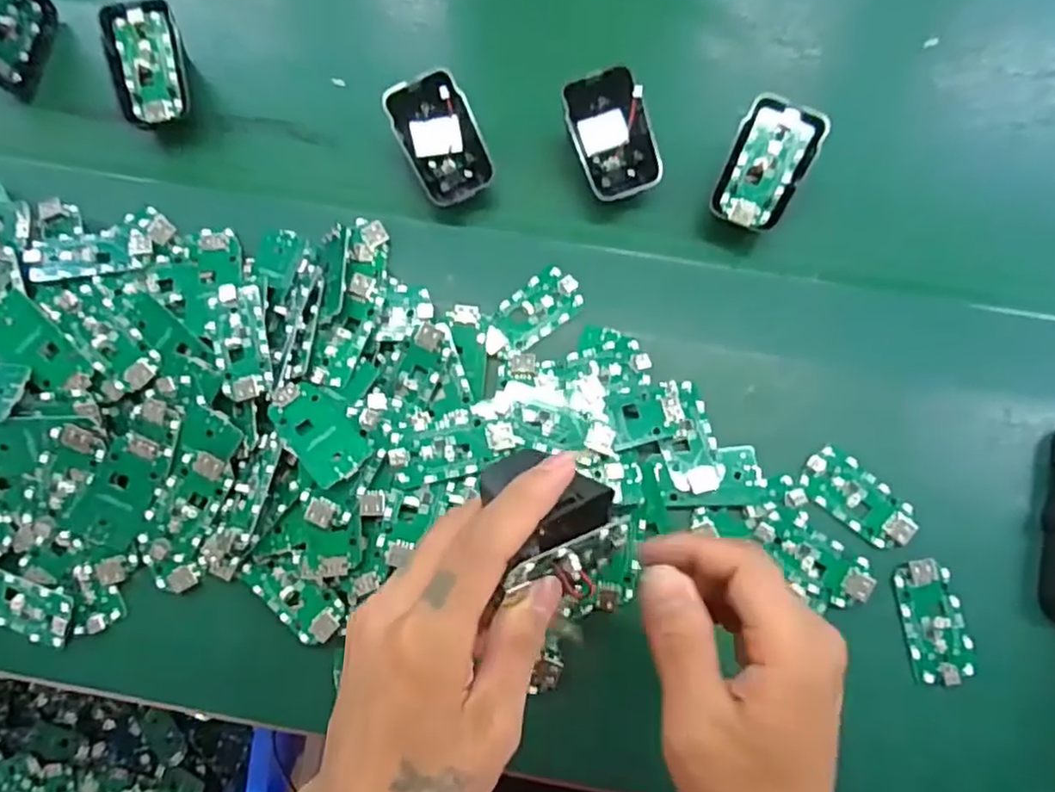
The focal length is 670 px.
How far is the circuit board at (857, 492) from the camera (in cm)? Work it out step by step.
Opposite edges: (805, 460), (912, 539)
True size ≈ 7.3 cm
Size in the image = √((912 − 805)² + (539 − 460)²) = 133 px
Distance = focal length × true size / size in the image = 670 × 7.3 / 133 = 36.8 cm
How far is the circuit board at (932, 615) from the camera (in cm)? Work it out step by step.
Opposite edges: (918, 558), (949, 688)
True size ≈ 7.1 cm
Size in the image = √((949 − 918)² + (688 − 558)²) = 134 px
Distance = focal length × true size / size in the image = 670 × 7.1 / 134 = 35.5 cm
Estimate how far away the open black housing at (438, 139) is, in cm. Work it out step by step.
Opposite edges: (411, 80), (471, 202)
True size ≈ 7.9 cm
Size in the image = √((471 − 411)² + (202 − 80)²) = 136 px
Distance = focal length × true size / size in the image = 670 × 7.9 / 136 = 38.9 cm
